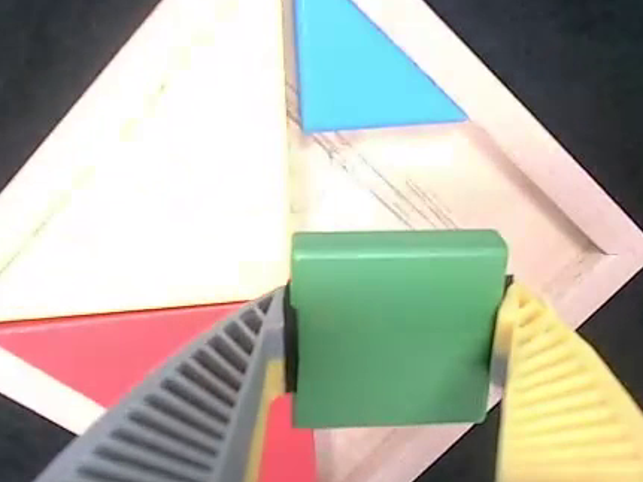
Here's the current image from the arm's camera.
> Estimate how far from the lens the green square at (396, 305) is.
around 0.124 m
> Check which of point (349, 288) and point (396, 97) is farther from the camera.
point (396, 97)
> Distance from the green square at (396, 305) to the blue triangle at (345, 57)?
around 0.053 m
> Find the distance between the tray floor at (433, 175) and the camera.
around 0.155 m
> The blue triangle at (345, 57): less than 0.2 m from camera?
yes
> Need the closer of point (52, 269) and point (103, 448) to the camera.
point (103, 448)
